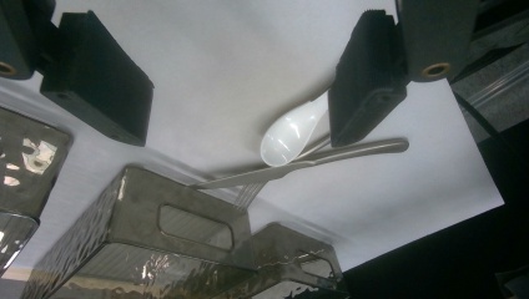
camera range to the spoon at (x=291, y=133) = 9 inches
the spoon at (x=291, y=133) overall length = 3 inches
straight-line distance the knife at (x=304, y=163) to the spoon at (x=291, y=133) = 2 inches
